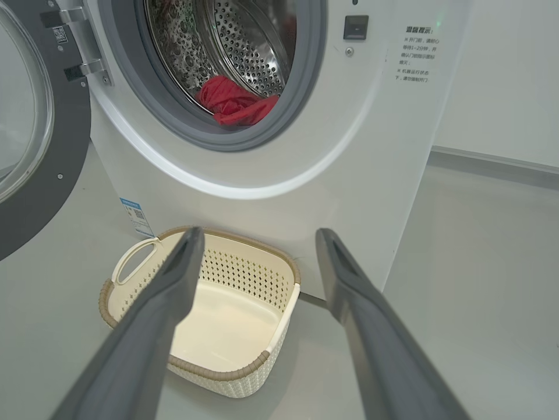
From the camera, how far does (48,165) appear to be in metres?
0.388

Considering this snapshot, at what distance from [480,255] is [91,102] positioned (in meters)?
0.859

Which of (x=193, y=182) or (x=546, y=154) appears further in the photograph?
(x=546, y=154)

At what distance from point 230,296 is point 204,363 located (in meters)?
0.142

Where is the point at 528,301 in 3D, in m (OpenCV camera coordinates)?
(0.486, 0.179, 0.577)

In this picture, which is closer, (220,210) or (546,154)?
(220,210)

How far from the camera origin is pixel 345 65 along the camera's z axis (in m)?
0.324

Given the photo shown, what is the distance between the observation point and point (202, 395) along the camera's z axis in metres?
0.421

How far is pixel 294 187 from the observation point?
0.413 meters

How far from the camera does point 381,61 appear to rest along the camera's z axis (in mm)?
302

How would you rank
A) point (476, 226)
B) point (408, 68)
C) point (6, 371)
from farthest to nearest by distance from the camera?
point (476, 226) → point (6, 371) → point (408, 68)

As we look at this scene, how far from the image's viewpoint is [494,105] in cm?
79.7

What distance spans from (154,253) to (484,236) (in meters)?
0.760

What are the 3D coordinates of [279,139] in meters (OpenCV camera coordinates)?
(-0.001, -0.097, 0.399)

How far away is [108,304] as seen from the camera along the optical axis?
1.267 ft

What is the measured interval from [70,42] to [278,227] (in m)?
0.416

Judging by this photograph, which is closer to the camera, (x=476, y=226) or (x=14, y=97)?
(x=14, y=97)

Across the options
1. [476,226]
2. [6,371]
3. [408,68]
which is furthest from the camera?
[476,226]

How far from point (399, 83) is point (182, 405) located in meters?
0.519

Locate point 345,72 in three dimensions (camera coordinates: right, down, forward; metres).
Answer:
(0.069, -0.149, 0.327)

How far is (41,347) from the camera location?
467mm

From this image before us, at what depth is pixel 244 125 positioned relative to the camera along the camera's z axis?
45.9cm

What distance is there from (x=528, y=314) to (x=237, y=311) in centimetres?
55.2
